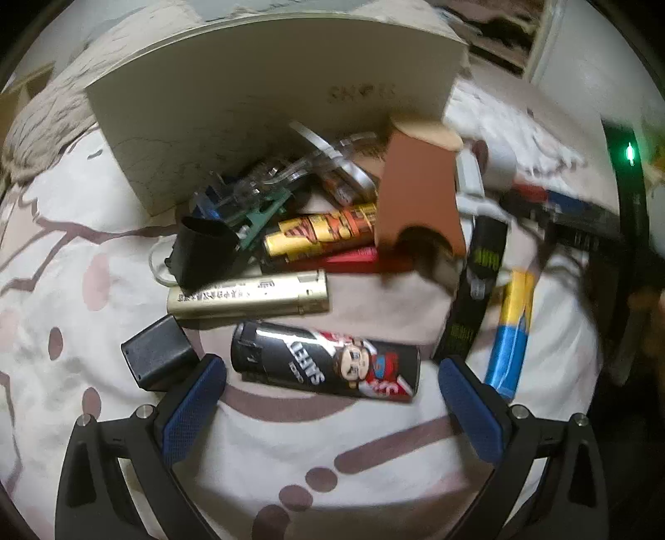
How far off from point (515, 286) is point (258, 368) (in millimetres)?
144

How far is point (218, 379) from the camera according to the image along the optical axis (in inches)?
3.65

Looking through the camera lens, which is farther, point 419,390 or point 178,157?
point 178,157

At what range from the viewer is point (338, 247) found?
12.4 centimetres

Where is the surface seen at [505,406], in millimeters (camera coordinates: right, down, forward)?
(58, 40, 63)

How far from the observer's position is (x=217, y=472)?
7.6 cm

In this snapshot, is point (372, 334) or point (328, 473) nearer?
point (328, 473)

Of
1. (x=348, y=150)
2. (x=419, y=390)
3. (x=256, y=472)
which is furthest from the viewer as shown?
(x=348, y=150)

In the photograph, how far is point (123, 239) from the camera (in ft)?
0.425

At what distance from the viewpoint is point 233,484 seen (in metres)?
0.074

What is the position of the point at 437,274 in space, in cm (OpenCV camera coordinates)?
(5.8, -0.6, 13.0)

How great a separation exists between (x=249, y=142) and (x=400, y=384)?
0.170 m

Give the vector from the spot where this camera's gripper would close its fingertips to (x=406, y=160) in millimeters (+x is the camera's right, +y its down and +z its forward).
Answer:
(47, -111, 7)

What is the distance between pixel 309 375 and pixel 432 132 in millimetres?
200

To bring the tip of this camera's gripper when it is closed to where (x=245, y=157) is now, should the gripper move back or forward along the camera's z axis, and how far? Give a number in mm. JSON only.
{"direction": "forward", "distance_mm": 27}

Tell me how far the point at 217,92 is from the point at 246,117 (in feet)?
0.092

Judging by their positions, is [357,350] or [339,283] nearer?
[357,350]

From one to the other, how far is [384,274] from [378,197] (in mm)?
40

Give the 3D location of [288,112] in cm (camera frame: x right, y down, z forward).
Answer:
(-2.8, -11.7, 14.3)

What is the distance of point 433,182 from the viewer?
5.14 inches

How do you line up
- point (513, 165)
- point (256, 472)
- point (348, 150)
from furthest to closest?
1. point (513, 165)
2. point (348, 150)
3. point (256, 472)

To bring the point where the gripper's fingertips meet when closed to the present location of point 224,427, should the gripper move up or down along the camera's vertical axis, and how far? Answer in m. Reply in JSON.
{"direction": "down", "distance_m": 0.024}

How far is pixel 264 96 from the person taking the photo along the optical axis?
0.125 meters

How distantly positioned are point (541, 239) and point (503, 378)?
0.130 meters

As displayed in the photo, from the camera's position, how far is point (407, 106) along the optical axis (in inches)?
7.19

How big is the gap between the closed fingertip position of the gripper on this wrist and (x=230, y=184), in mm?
110

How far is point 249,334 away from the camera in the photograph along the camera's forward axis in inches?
3.97
